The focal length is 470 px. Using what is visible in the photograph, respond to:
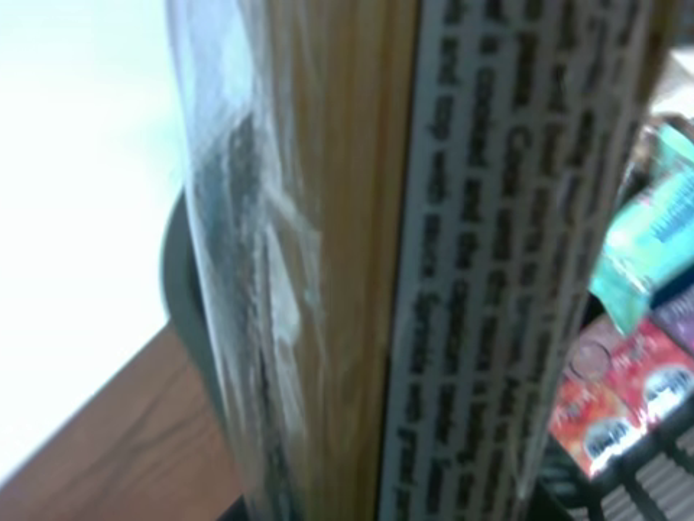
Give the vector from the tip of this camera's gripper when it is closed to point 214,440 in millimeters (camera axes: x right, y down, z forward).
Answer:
(-157, 175, 457)

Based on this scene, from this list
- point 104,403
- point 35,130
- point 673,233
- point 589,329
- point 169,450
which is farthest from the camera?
point 104,403

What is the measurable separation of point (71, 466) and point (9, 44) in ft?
1.77

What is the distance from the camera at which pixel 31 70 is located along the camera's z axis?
1.146 feet

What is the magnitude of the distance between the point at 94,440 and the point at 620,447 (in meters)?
0.63

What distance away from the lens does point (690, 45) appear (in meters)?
0.34

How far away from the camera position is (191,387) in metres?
0.59

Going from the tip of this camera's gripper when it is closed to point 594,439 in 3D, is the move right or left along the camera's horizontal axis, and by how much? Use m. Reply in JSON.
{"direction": "right", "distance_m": 0.166}

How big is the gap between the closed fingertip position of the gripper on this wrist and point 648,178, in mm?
319

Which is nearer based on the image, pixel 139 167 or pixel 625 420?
pixel 625 420

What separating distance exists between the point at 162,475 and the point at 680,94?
64.6 centimetres

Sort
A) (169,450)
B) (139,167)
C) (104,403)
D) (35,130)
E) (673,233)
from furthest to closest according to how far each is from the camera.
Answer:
(104,403) → (169,450) → (139,167) → (35,130) → (673,233)

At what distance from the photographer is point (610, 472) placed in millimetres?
325

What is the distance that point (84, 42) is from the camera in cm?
35.3

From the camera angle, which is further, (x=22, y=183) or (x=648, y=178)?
(x=22, y=183)

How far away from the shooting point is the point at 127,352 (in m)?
0.64

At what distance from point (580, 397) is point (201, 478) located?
0.43m

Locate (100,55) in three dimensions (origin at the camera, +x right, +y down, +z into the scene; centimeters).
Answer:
(-18.6, -15.5, 36.4)

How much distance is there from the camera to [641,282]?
0.996 ft

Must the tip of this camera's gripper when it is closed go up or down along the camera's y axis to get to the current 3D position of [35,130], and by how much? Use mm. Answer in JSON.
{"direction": "up", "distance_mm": 135}

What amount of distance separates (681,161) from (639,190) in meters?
0.03

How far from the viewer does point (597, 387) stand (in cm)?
31.6

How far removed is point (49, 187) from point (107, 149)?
58 millimetres

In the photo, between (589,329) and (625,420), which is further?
(589,329)

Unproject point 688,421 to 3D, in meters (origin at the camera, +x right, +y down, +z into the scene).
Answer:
(0.243, 0.115, 0.316)

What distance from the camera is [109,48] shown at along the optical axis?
0.36 metres

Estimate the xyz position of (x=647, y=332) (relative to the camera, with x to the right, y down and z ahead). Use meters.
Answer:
(0.207, 0.049, 0.309)
